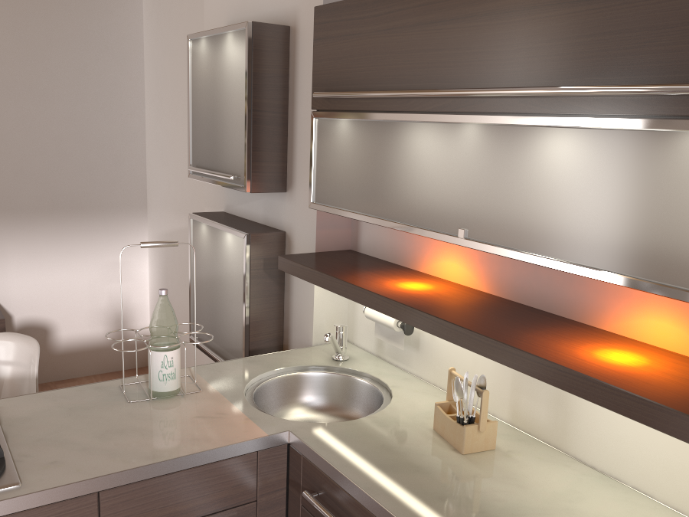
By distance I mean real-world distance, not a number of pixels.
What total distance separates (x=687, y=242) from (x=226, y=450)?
3.86 feet

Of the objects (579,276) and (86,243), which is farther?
(86,243)

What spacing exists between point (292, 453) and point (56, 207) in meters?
3.05

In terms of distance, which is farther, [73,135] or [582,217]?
[73,135]

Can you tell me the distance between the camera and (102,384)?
2.08m

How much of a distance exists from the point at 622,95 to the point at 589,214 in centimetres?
22

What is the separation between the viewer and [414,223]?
1.70 meters

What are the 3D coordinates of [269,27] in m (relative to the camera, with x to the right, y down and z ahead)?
(-0.27, -0.82, 2.42)

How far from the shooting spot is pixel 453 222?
1.58 metres

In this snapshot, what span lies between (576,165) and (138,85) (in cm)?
367

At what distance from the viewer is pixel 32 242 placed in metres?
4.20

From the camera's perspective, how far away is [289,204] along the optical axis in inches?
101

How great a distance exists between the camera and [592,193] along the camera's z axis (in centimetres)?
125

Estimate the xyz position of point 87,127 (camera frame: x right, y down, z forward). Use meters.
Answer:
(-1.59, -0.81, 4.25)

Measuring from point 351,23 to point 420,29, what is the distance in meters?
0.30

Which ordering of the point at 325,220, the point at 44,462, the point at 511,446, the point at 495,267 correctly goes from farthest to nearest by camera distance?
the point at 325,220 → the point at 495,267 → the point at 511,446 → the point at 44,462

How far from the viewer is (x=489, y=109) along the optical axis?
1449mm

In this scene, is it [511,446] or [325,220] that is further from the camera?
[325,220]

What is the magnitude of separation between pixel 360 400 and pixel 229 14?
172 centimetres

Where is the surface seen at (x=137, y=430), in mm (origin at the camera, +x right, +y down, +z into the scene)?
(-542, 450, 1786)

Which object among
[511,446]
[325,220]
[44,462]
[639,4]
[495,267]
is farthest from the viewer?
[325,220]

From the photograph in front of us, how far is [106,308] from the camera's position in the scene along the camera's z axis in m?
4.52

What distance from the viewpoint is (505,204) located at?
4.72 ft
